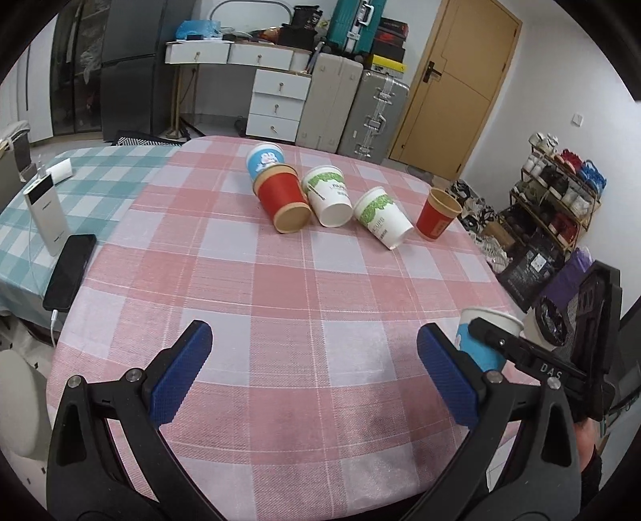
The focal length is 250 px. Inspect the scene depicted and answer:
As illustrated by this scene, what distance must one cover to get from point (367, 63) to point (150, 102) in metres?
1.691

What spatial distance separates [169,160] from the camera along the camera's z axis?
1.437ft

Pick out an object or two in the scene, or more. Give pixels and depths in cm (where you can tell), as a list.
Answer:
- shelf (557, 192)
- white power bank (46, 215)
- phone (68, 271)
- red cup (437, 215): 41.9 cm
- pink checked tablecloth (281, 305): 27.5 cm

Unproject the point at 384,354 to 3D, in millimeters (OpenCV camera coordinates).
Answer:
(80, 118, 259)

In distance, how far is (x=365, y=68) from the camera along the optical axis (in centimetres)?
136.2

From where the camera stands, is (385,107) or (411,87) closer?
(385,107)

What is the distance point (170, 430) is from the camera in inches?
5.73

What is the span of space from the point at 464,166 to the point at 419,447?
289.9 centimetres

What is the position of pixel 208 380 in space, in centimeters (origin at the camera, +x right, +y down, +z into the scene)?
(-9.9, 11.9, 19.2)

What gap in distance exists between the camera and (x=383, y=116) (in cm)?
148.0

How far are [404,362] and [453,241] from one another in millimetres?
350

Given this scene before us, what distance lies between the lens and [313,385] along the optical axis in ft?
0.710

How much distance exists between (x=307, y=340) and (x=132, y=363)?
188 mm

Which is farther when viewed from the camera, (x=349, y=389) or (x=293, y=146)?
(x=293, y=146)

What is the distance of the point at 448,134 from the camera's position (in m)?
2.059

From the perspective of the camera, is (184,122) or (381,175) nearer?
(381,175)

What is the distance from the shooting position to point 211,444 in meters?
0.150

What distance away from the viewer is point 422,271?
385mm
